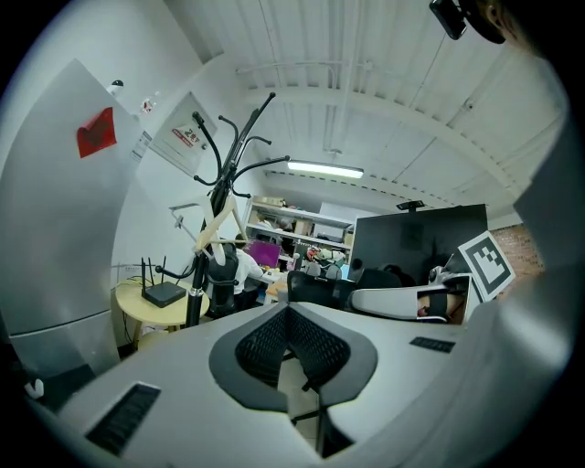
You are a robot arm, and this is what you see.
> Next, the distance between the rack at <220, 184> and point <372, 191>. (in cm) A rough figure will do.
348
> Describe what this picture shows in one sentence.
A fisheye view of a cluttered workspace shows a gripper in the foreground, a black coat rack beside a small round table with a router on it, a tall fridge-like silver unit with a red item on it at the left, and shelves and a large dark screen in the background.
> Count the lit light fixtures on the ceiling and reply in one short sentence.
There is one lit light fixture on the ceiling.
> Hey, which is nearer the camera, point <216, 204> or point <373, 163>?
point <216, 204>
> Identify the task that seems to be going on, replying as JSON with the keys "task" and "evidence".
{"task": "unclear", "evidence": "The gripper is in view but is not clearly holding or handling anything."}
